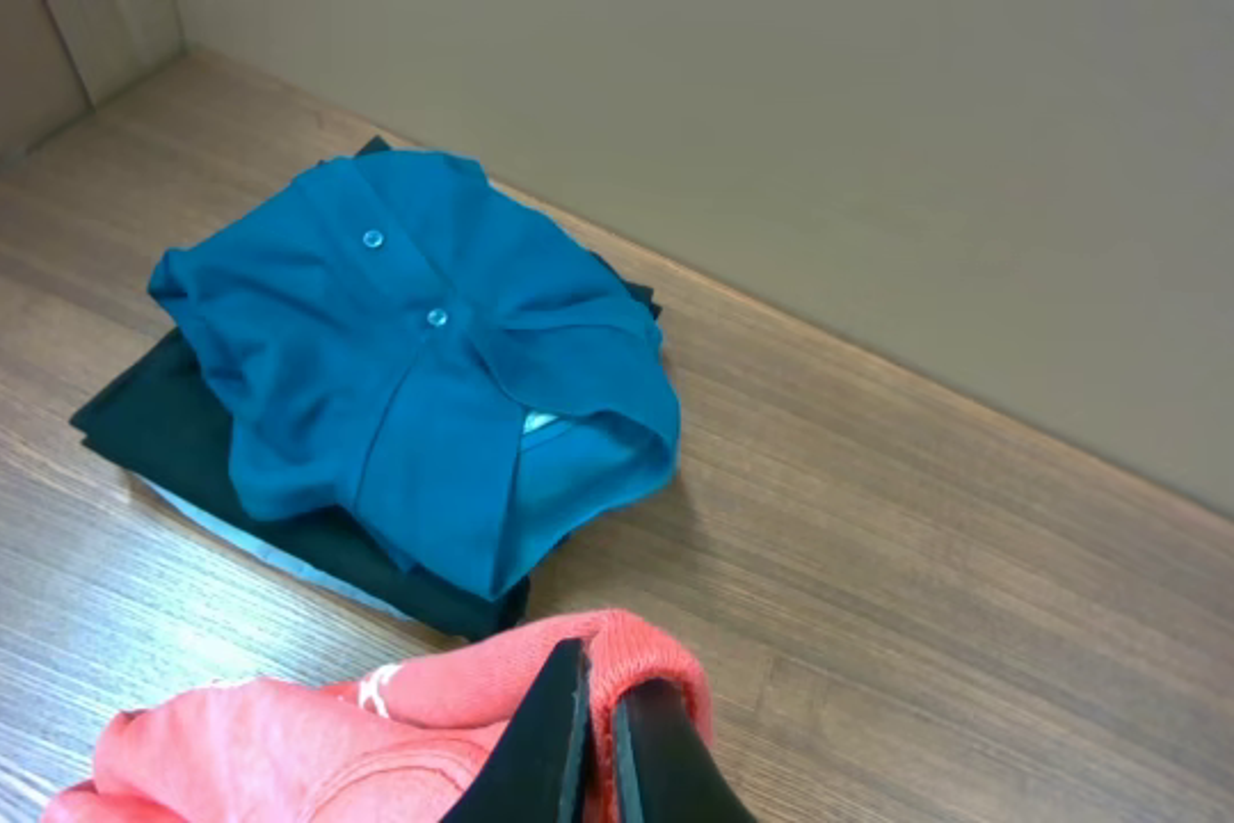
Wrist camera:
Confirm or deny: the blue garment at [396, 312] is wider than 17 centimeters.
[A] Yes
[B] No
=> [A] Yes
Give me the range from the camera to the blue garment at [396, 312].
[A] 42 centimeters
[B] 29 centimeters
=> [A] 42 centimeters
